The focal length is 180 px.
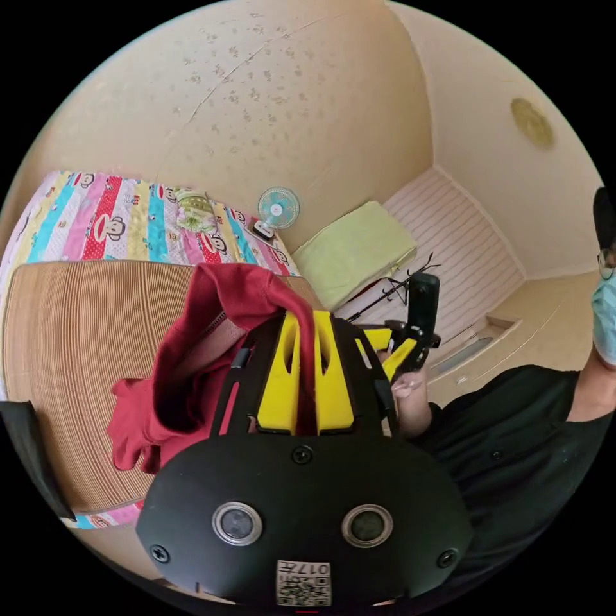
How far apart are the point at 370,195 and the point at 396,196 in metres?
0.509

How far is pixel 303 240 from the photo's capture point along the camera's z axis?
7.605ft

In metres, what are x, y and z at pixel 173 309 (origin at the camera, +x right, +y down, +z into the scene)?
(-0.524, -0.017, 0.582)

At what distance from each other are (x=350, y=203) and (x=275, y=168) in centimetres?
116.5

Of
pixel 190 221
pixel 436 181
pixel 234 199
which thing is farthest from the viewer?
pixel 436 181

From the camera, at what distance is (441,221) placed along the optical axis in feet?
6.342

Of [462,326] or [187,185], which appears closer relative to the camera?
[187,185]

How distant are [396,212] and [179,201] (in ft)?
8.528

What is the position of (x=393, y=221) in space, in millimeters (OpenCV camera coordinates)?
(1083, -1200, 2033)

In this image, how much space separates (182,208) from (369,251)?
2.032 m

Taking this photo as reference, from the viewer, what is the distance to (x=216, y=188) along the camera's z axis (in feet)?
3.562

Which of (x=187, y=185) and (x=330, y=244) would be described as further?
(x=330, y=244)

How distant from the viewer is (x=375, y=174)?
1678 mm

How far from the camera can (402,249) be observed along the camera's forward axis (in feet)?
6.683

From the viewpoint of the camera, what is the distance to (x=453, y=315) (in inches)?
82.17

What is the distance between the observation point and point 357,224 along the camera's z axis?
2.166 metres

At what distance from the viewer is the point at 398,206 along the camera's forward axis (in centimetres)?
216.0

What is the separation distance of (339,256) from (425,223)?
1.355 metres

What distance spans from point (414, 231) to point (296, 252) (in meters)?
1.695

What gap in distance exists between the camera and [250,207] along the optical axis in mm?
1444

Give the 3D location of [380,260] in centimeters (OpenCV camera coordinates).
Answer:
(89.6, -67.0, 212.4)

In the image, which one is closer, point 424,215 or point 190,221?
point 190,221

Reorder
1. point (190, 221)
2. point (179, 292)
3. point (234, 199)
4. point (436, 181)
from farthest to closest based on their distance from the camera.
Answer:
point (436, 181), point (234, 199), point (190, 221), point (179, 292)
